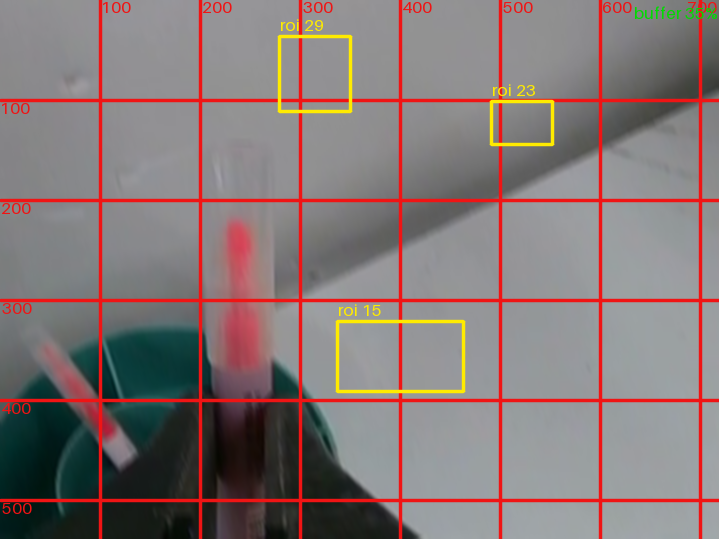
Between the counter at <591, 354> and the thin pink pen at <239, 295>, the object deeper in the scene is the counter.
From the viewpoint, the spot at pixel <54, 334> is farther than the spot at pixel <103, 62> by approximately 10.0 centimetres.
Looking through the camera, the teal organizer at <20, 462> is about 30.5 centimetres away.
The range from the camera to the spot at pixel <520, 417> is 41.4 centimetres.
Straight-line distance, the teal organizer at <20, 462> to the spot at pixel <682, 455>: 32.5 centimetres.
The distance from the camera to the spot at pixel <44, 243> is 34.7 centimetres.
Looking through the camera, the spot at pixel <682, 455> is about 41.0 centimetres away.
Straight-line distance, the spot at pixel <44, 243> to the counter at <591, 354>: 29.3 centimetres.
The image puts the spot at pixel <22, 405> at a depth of 30.7 centimetres.
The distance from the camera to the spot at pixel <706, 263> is 47.1 centimetres.
